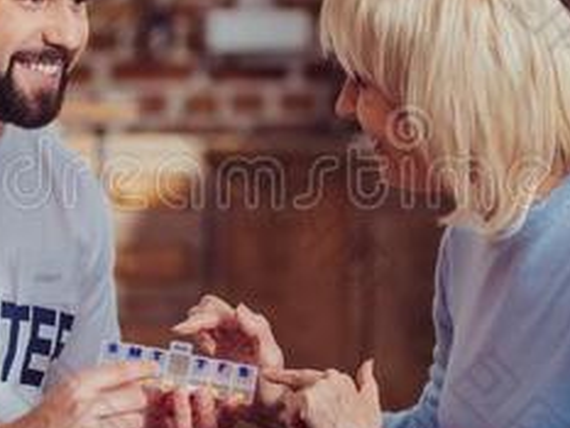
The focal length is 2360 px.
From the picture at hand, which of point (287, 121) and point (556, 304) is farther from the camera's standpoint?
point (287, 121)

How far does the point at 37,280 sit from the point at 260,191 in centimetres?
334

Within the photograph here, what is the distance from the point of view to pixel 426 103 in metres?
2.14

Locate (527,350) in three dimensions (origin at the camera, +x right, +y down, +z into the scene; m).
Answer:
(0.22, 0.13, 2.17)

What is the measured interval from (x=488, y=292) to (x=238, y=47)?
4.14 m

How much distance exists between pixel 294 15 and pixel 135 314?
41.5 inches

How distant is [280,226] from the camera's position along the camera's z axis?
586cm

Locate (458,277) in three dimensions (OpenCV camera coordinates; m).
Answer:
(0.17, 0.06, 2.37)

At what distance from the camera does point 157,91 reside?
6.46 m

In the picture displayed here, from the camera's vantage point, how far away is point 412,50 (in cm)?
214

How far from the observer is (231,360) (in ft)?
7.79

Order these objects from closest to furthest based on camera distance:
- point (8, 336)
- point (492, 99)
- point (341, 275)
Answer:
point (492, 99) → point (8, 336) → point (341, 275)

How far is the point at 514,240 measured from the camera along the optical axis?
87.2 inches

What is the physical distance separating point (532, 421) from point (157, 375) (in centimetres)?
35

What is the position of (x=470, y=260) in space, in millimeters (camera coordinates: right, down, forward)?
(183, 46, 2326)

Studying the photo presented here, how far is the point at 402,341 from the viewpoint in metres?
5.86

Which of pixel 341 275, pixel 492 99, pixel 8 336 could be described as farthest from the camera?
pixel 341 275

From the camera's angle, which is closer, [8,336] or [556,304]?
[556,304]

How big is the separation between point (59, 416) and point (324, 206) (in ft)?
12.5

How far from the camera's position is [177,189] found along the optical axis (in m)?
5.82

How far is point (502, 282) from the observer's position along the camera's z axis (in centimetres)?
222

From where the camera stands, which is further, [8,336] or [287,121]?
[287,121]

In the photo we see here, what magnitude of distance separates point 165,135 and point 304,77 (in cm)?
65
